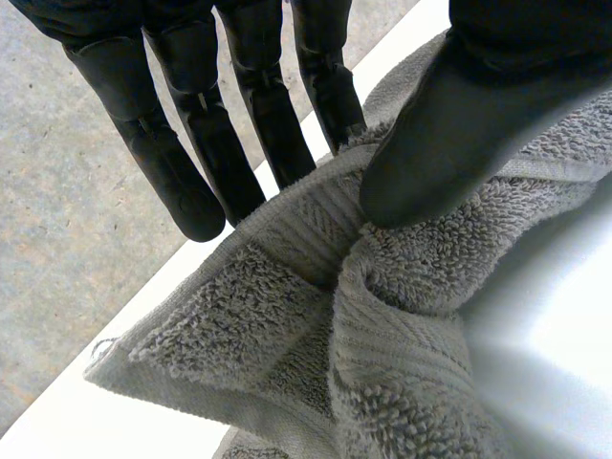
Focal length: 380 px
Q1. Tell me the distance from the camera to the point at (422, 21).
A1. About 684 mm.

Q2. Tell me the distance from the camera to the point at (85, 89).
A2. About 566 mm.

Q3. Tell me the distance from the camera to the point at (30, 64).
A3. About 531 mm.

Q4. Tell me the distance from the camera to the point at (79, 95).
A4. About 563 mm.

Q5. Tell me the distance from the camera to the point at (104, 161).
A5. About 587 mm.

Q6. Tell me the distance from the camera to the point at (58, 64).
A6. About 547 mm.

Q7. In this picture, how far from the camera is the point at (411, 15)?
A7. About 807 mm.

